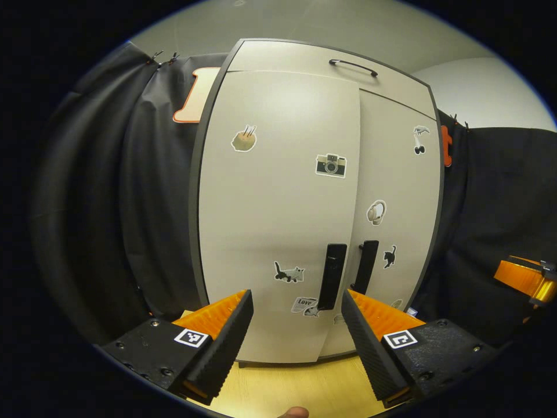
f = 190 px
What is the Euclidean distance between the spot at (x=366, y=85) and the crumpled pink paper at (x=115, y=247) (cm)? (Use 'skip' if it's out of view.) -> skip
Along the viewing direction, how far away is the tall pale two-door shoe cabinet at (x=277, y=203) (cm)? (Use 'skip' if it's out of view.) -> 28.7
